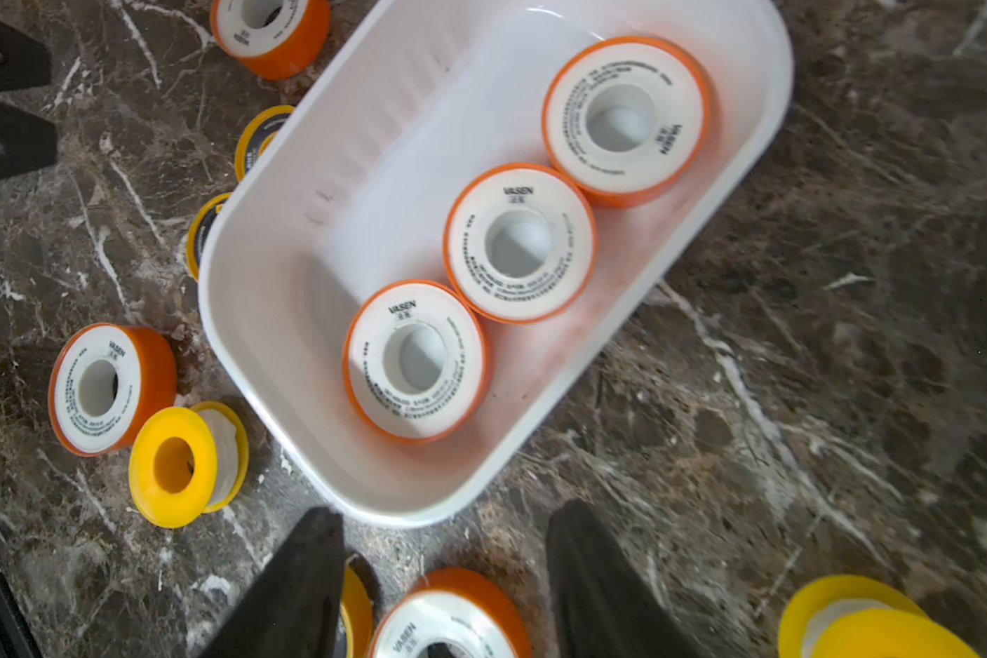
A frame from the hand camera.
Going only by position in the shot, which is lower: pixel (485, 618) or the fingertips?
pixel (485, 618)
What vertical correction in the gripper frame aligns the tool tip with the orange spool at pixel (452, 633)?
down: 138 mm
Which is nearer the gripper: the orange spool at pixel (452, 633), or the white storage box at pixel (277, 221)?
the orange spool
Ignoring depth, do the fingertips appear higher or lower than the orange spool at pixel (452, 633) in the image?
higher
